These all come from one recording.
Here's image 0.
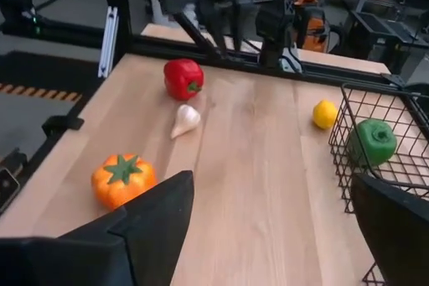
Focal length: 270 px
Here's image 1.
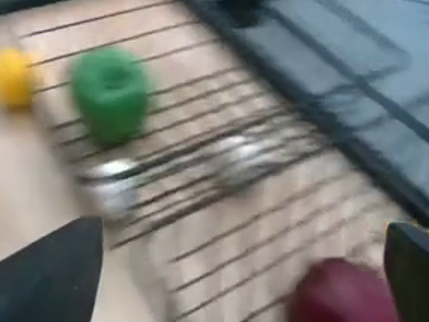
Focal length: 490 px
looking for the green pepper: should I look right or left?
Left.
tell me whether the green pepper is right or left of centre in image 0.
Right.
